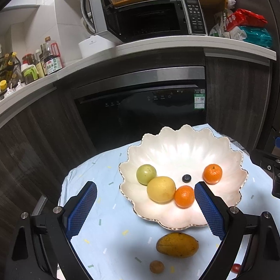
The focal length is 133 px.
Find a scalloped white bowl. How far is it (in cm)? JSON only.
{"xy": [181, 148], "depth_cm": 37.1}
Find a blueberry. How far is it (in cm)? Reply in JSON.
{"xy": [186, 178], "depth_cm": 29.6}
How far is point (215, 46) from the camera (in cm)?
30.0
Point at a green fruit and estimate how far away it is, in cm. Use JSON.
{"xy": [146, 174], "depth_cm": 29.1}
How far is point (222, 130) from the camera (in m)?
0.535
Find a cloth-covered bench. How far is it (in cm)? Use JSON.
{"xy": [108, 217], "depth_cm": 26.4}
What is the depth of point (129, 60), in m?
0.412
